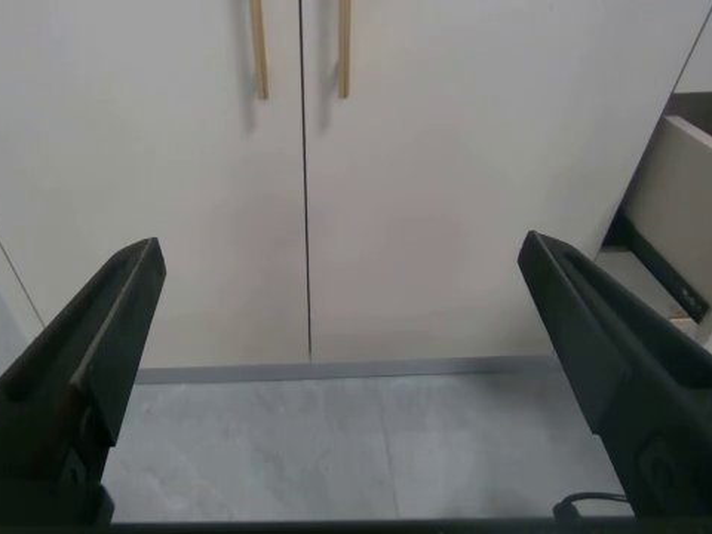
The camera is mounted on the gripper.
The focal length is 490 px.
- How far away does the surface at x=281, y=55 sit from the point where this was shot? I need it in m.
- Around 0.485 m.
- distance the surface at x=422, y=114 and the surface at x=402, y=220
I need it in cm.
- Around 14.1 cm.
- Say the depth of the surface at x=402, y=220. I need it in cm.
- Around 63.4 cm.
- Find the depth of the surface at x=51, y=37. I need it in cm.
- Around 44.5 cm.
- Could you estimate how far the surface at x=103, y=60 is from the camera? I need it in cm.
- Around 46.5 cm.
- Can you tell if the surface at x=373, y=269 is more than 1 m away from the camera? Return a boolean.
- False
